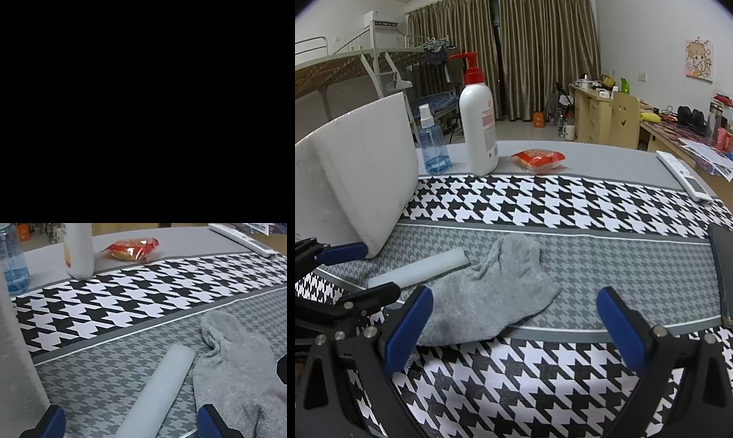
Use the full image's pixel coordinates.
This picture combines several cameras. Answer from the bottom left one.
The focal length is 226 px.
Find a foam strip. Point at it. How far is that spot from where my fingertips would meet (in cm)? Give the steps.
Where the fingertips would meet: pixel (130, 406), depth ≈ 13.1 cm
Foam strip: pixel (153, 404), depth ≈ 13.7 cm
Ahead = object depth − fingertip depth = 13.7 − 13.1 = 0.6 cm
Right of the fingertips ≈ 1.4 cm
Down from the fingertips ≈ 0.1 cm
Straight-line distance = √(ahead² + right² + down²) = √(0.6² + 1.4² + 0.1²) = 1.5 cm
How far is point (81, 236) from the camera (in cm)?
22.8
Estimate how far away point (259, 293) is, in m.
0.26
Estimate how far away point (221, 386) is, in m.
0.15
